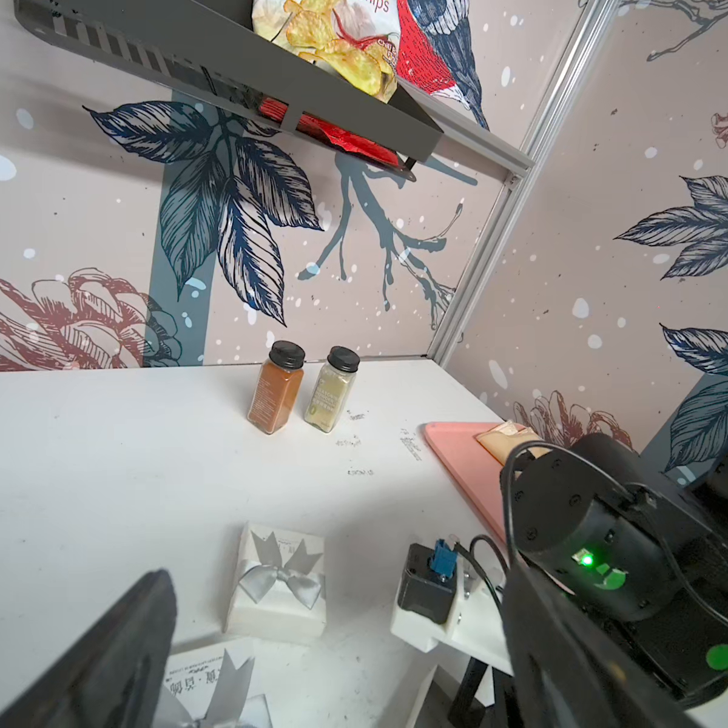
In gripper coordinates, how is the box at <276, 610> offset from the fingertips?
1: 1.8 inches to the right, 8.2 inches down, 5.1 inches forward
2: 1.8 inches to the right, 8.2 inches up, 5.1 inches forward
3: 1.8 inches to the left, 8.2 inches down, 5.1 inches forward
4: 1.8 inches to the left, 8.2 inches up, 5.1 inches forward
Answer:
3: 1.8 inches to the left, 8.2 inches down, 5.1 inches forward
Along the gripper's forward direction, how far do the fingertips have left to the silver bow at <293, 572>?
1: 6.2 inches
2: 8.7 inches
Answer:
1: 6.2 inches
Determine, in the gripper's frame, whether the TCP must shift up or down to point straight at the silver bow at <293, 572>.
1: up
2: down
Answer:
2: down
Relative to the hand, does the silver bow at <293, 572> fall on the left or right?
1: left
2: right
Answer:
1: left
